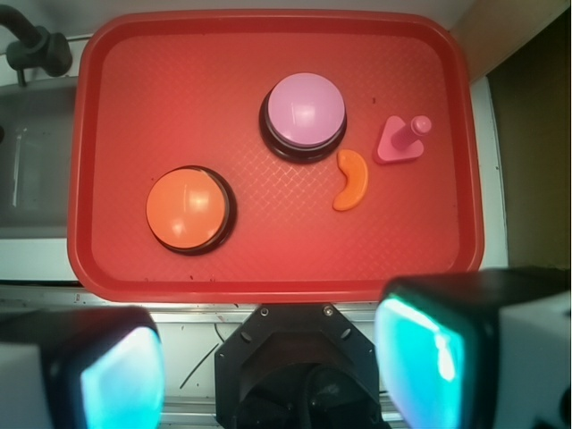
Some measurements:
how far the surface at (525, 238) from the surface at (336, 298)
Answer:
0.210 m
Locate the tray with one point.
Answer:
(268, 278)
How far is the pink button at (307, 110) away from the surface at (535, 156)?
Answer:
0.235 m
